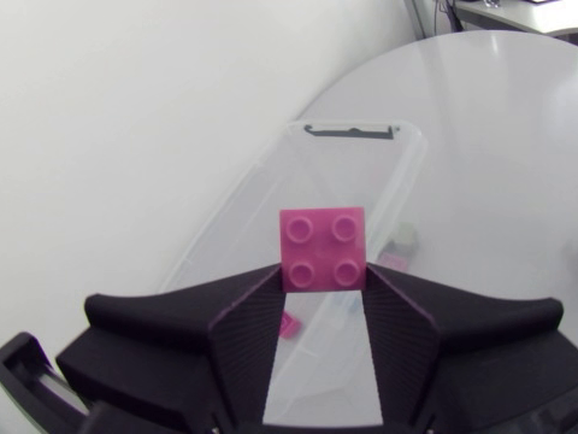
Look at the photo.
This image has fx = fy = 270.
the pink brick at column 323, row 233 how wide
I'd put it at 3.0cm.
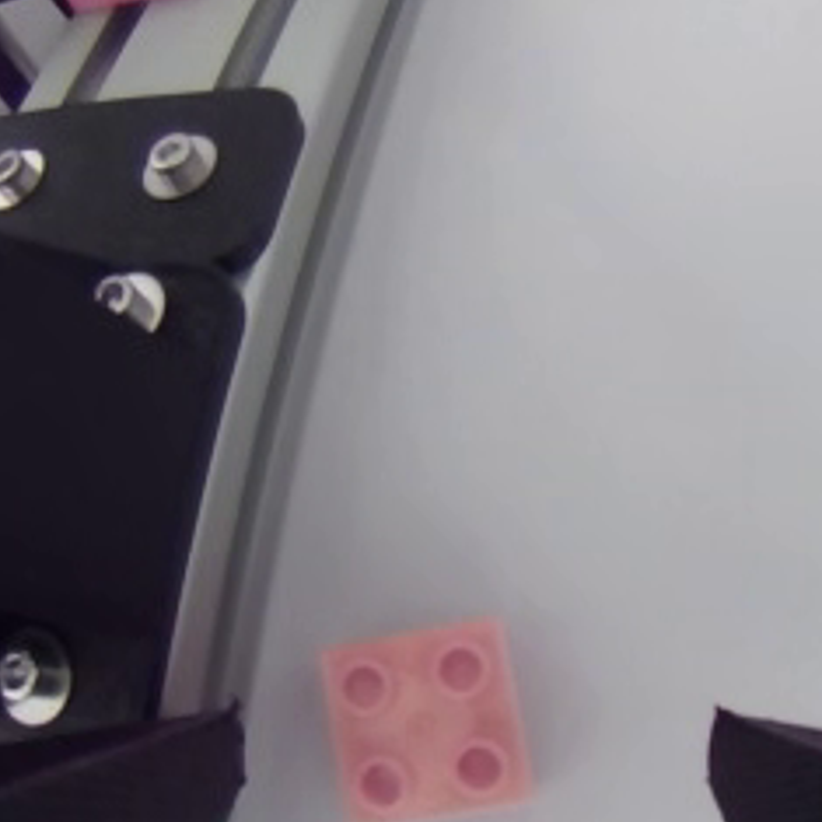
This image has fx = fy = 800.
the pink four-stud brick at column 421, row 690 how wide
I'd put it at 3.1cm.
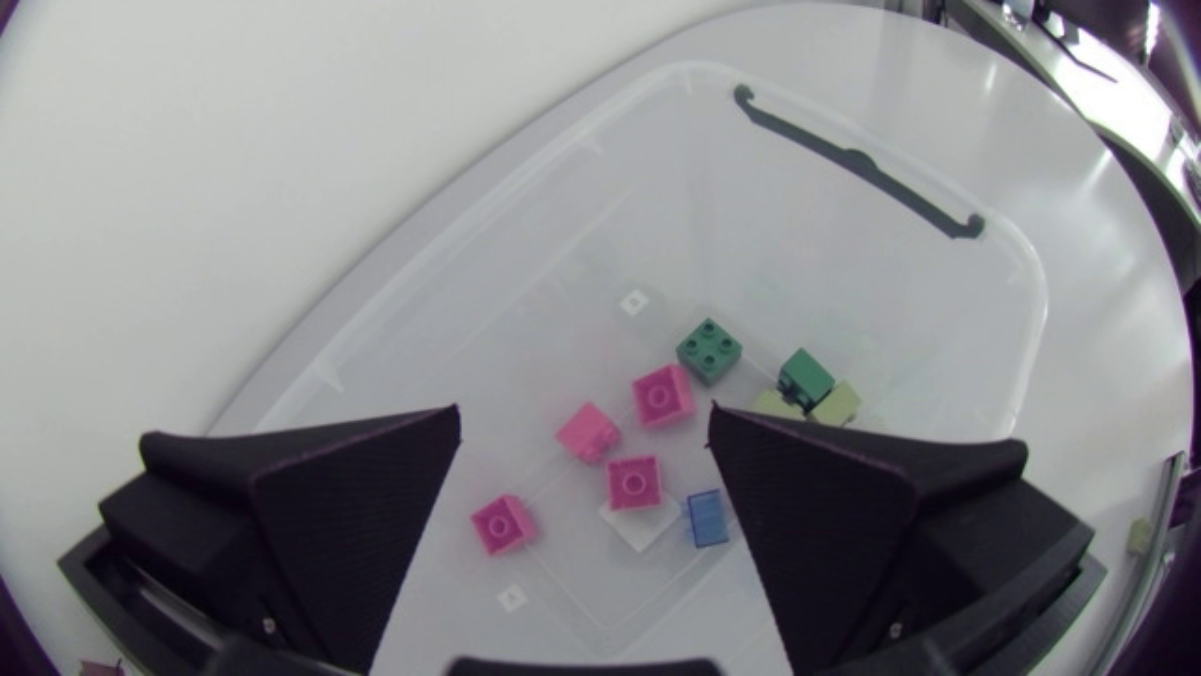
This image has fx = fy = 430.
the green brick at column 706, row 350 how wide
I'd put it at 3.4cm.
